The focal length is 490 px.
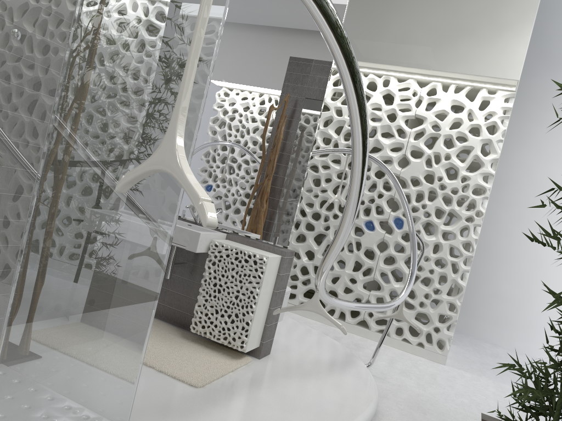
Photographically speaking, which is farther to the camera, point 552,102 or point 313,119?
point 552,102

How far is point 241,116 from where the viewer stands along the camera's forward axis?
4.02 metres

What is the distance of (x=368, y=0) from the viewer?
5.59 metres

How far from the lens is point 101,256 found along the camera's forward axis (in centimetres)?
187

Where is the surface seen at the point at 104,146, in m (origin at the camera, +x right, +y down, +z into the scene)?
(-0.63, -0.23, 1.75)

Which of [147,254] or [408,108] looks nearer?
[147,254]

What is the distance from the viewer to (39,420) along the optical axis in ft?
5.83

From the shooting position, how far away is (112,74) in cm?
170

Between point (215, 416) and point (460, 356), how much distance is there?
14.1 ft

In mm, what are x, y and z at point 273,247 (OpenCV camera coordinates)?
(-57, 283, 3714)

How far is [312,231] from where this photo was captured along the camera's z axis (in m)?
6.12

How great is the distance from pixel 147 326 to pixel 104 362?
0.89 ft

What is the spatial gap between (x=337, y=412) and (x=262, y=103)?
93.6 inches

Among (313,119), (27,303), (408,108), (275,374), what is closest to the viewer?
(27,303)

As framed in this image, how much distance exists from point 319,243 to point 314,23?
352 cm

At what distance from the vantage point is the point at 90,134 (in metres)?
1.67

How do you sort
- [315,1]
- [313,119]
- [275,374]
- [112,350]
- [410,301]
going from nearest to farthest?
[315,1] < [112,350] < [275,374] < [313,119] < [410,301]

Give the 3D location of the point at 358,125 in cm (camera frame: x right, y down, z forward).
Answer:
(24, -27, 154)

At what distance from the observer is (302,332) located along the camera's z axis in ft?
15.6

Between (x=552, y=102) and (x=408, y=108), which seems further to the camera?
(x=552, y=102)

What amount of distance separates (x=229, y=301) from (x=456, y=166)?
10.8 ft

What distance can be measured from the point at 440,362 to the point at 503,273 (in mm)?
2550

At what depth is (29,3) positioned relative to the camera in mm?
1603
